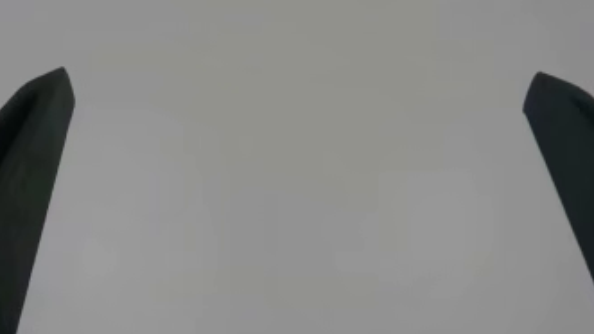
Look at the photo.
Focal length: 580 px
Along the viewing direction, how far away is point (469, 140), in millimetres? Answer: Around 317 mm.
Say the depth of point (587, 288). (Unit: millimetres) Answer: Its depth is about 264 mm.
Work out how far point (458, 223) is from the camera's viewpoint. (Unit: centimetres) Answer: 28.2 cm, roughly.
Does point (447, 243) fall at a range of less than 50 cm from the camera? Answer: yes
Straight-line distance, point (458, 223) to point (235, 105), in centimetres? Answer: It comes to 13.4 cm.
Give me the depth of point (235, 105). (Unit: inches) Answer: Estimated at 12.9 in.
